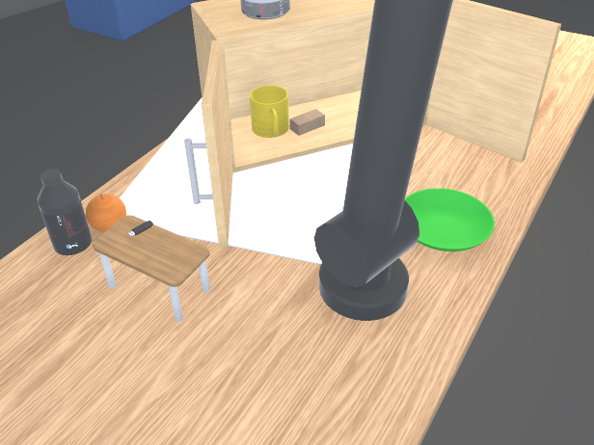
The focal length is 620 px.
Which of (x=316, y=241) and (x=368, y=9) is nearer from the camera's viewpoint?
(x=316, y=241)

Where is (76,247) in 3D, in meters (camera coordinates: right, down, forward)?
(-0.356, 0.040, 0.981)

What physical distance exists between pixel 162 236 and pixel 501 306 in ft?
3.999

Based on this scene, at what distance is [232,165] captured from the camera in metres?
1.136

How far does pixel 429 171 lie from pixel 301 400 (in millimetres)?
537

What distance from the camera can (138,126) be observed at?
2.565 metres

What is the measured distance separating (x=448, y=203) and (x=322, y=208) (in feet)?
0.698

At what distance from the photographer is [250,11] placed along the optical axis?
1.022 metres

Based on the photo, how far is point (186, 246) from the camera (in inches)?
34.52

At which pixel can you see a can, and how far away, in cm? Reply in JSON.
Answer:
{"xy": [265, 1], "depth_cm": 100.6}

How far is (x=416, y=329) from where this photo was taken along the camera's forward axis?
869mm

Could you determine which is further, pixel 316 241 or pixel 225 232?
pixel 225 232

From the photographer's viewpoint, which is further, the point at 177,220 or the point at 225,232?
the point at 177,220

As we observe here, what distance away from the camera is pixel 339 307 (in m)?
0.873

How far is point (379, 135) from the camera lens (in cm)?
69.1

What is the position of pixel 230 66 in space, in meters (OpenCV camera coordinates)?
(-0.130, -0.306, 1.197)

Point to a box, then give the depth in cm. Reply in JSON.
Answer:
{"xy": [307, 121], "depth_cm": 121.3}

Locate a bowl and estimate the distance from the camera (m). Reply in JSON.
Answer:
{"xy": [450, 219], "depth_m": 1.039}

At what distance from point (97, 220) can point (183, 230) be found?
140mm

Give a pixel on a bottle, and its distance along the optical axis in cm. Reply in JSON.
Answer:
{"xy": [63, 214], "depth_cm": 93.3}

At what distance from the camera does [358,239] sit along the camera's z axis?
0.790 m
